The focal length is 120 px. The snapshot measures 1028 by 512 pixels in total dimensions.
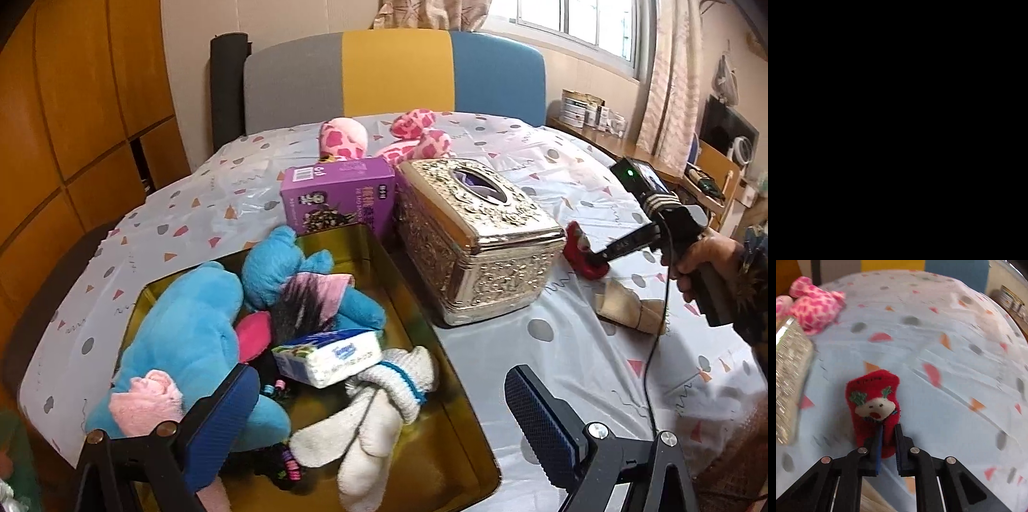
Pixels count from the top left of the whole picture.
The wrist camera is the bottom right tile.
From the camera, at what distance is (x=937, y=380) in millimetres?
165

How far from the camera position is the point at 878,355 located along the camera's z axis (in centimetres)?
17.7

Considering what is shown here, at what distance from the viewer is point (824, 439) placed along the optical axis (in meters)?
0.12

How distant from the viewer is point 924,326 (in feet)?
0.68

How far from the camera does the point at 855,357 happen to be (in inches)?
6.86

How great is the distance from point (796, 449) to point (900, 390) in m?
0.18

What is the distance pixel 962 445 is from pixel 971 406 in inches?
2.25

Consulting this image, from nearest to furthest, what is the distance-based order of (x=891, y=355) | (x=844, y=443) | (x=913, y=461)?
(x=913, y=461) < (x=844, y=443) < (x=891, y=355)

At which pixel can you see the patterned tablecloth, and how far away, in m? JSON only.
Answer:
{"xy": [949, 376], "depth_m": 0.168}

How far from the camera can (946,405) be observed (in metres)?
0.15

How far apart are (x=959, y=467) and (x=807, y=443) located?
0.18 meters

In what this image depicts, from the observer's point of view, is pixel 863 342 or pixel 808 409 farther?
pixel 863 342

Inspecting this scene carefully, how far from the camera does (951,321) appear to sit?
214mm

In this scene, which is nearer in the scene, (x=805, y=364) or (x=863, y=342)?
(x=805, y=364)

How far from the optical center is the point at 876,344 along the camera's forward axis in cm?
18.6

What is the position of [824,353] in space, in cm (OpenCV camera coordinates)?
(-13.6, -6.3, 17.6)

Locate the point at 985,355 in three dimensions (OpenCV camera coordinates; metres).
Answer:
(0.168, -0.063, 0.191)

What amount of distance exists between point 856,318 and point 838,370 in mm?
143
